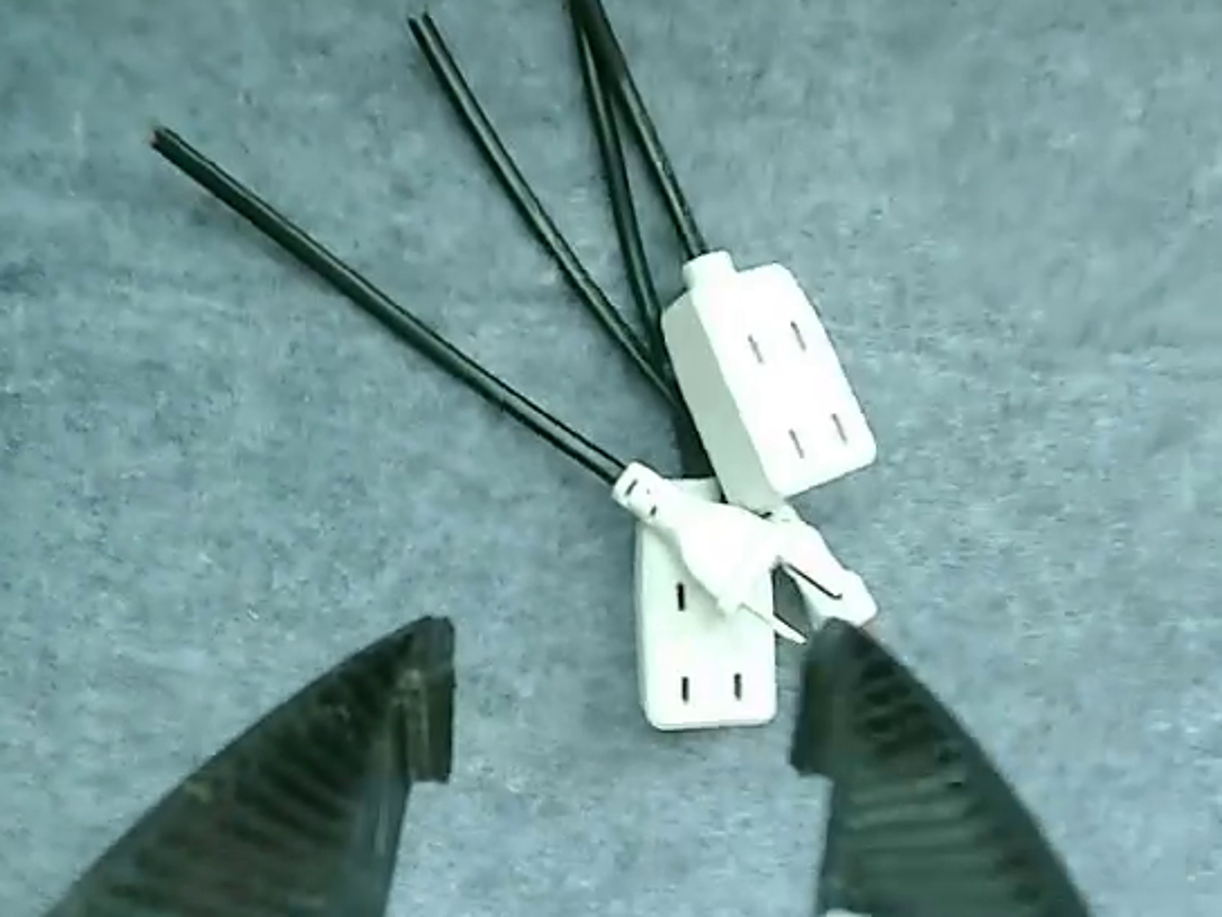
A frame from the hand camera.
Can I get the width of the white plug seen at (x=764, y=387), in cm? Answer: Approx. 3.3 cm.
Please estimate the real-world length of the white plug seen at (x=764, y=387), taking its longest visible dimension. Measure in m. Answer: Approx. 0.056 m.
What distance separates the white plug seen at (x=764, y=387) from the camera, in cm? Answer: Approx. 21.6 cm.
